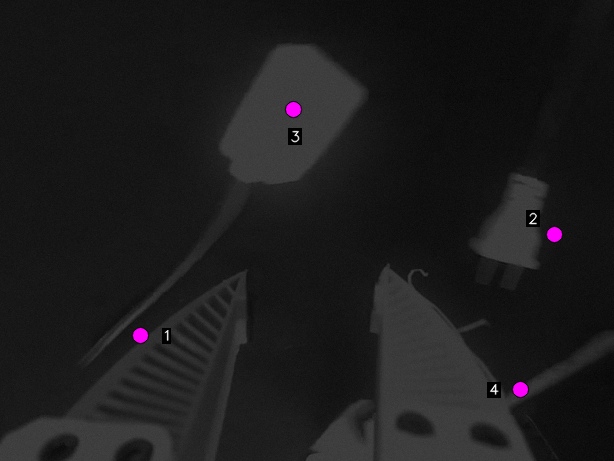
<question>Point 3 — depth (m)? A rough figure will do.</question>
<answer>0.17 m</answer>
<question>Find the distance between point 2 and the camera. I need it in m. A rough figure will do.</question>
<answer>0.20 m</answer>
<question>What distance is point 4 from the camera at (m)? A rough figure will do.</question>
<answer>0.23 m</answer>
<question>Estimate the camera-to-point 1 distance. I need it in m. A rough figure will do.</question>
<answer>0.22 m</answer>
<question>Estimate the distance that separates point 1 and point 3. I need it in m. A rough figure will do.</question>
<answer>0.14 m</answer>
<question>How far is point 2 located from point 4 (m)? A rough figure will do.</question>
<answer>0.09 m</answer>
